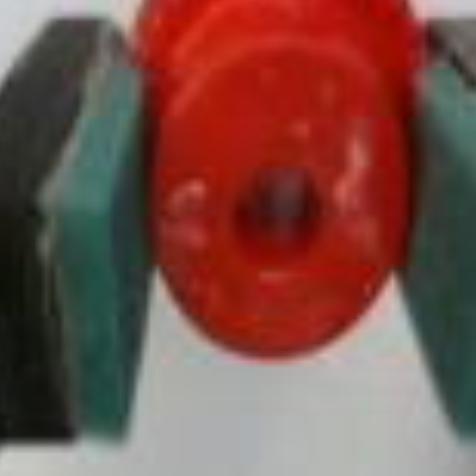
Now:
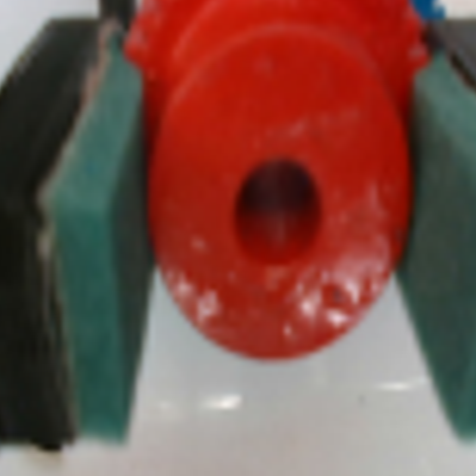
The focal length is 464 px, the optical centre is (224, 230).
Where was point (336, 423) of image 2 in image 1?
[363, 468]
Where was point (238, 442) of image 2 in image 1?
out of view
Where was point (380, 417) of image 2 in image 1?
[404, 458]
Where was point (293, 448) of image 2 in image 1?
out of view
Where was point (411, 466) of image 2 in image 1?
out of view
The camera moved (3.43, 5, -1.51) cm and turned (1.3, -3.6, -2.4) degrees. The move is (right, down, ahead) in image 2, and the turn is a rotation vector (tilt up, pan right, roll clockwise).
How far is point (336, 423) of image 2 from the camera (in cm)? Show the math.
Same point in image 1: (363, 468)
Lens distortion: too large to triangulate
Estimated depth ≈ 32.8 cm
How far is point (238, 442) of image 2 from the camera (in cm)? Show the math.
Same point in image 1: out of view, so can't triangulate
Estimated depth ≈ 33.3 cm
